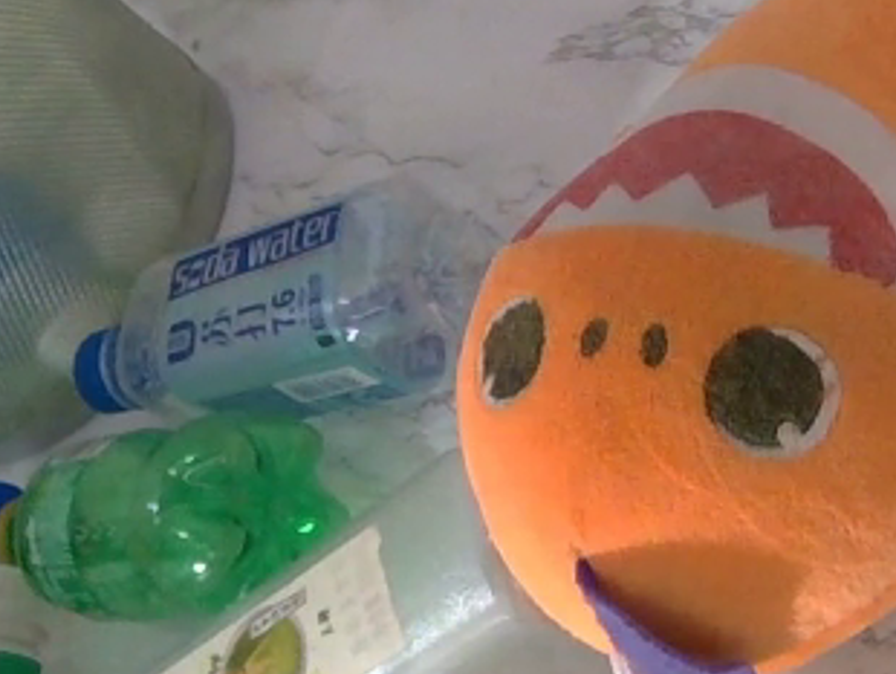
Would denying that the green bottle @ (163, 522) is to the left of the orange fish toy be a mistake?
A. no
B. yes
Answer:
B
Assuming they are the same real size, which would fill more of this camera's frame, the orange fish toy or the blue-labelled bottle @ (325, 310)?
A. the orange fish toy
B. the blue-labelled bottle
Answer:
A
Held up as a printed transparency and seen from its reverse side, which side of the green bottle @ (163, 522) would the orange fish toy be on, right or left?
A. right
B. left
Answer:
B
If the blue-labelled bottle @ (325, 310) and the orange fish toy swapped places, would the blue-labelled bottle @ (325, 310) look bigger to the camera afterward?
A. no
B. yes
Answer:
B
